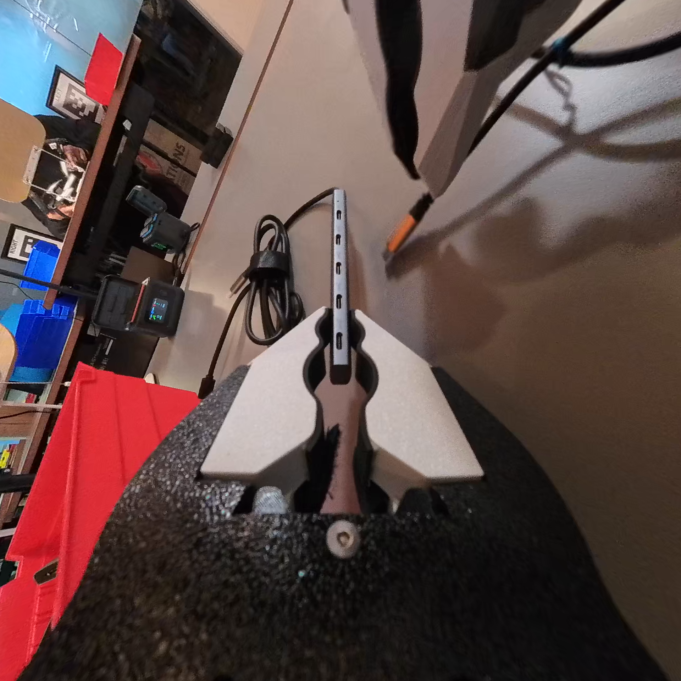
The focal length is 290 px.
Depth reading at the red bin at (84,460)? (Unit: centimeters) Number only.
16.4
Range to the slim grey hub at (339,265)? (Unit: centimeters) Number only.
14.7
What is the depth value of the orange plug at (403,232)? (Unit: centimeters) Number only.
15.6
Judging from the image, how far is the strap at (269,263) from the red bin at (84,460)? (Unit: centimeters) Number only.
16.8
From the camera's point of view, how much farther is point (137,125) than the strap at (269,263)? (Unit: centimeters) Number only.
105.0
